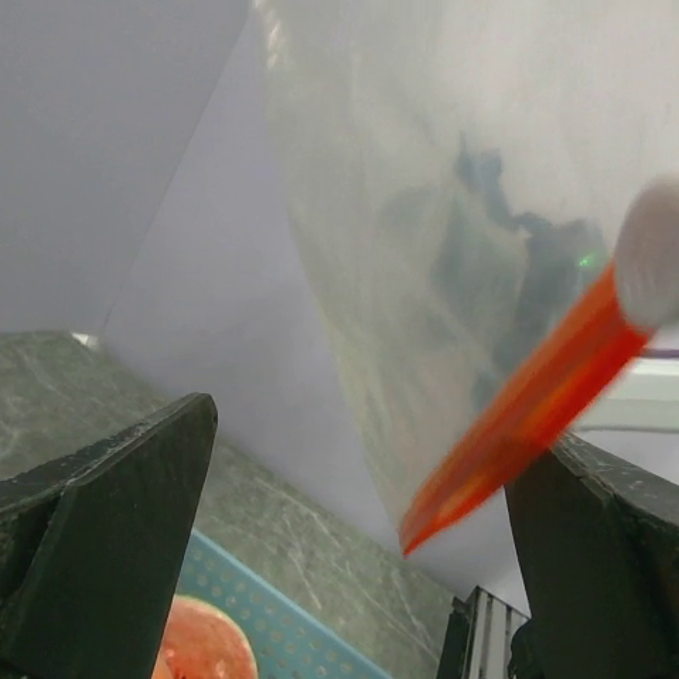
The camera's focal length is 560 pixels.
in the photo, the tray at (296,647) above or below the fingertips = below
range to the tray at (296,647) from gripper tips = 35.7cm
